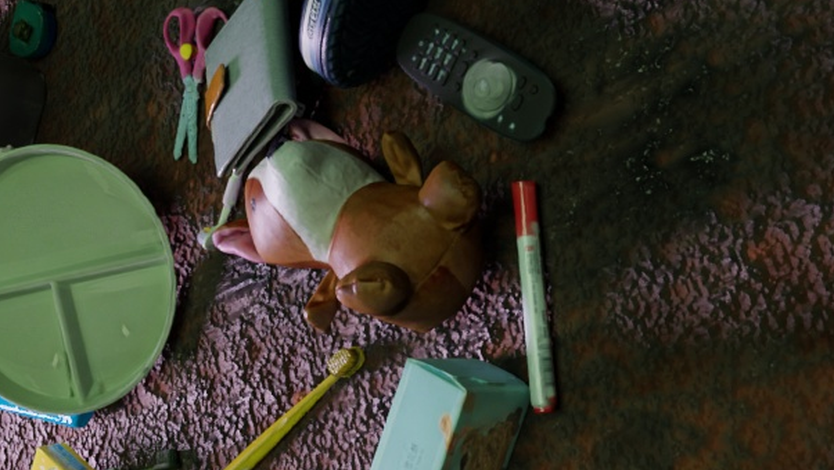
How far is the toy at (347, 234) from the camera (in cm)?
86.0
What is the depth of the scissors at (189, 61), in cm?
105.4
